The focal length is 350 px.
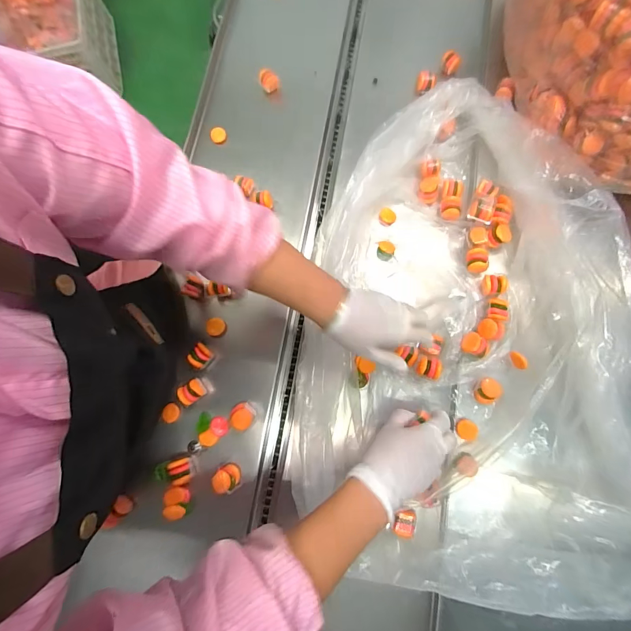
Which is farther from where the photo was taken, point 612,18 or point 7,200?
point 612,18

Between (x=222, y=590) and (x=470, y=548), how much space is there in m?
0.283

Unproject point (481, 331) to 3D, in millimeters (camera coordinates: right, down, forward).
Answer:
(234, 21, 483)

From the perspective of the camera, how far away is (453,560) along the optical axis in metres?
0.412

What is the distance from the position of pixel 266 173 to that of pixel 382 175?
0.218m

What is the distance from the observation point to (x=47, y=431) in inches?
9.60

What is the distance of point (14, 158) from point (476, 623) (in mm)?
1172

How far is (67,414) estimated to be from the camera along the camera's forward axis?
244 mm

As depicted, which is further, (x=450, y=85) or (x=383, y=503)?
(x=450, y=85)

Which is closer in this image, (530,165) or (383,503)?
(383,503)

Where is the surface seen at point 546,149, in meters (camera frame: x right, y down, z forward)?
(0.315, -0.226, 0.454)

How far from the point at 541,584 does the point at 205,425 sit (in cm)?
45.2

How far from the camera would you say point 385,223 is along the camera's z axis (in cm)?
56.7

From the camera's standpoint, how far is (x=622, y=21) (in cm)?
35.1

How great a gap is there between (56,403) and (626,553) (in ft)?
1.859

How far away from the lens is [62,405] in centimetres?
24.3

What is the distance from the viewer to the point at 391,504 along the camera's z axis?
0.377 metres

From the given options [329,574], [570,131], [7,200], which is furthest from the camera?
[570,131]

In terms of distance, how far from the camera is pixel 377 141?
0.552 m

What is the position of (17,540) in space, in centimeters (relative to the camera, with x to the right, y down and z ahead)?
(-17.0, 12.8, 22.1)

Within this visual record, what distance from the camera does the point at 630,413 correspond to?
421mm

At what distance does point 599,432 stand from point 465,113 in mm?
502

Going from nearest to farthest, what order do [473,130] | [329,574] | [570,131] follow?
1. [329,574]
2. [570,131]
3. [473,130]
